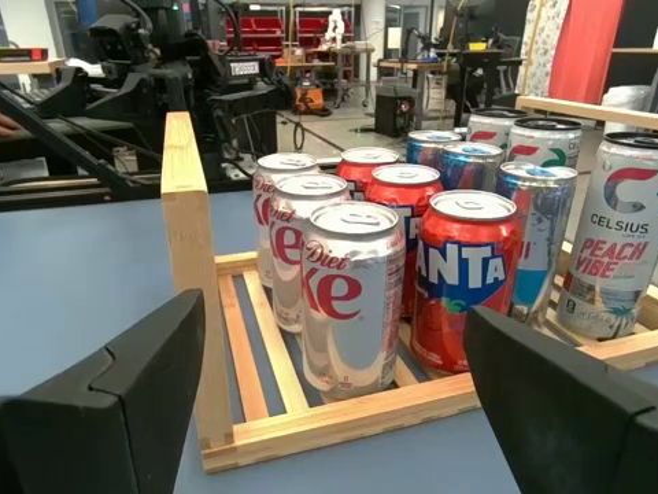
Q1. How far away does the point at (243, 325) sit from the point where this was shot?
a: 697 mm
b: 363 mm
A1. b

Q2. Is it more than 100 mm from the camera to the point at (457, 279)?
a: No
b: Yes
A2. b

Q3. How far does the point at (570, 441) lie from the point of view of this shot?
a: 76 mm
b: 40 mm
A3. a

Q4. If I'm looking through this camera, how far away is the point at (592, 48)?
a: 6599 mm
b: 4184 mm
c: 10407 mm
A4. b

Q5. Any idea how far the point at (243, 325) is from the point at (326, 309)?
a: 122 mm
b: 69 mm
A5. a

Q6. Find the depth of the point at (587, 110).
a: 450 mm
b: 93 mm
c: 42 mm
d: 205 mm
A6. a

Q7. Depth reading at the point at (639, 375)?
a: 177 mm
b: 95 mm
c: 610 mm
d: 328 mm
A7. d

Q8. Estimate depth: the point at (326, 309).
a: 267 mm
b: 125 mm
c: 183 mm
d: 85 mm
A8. a

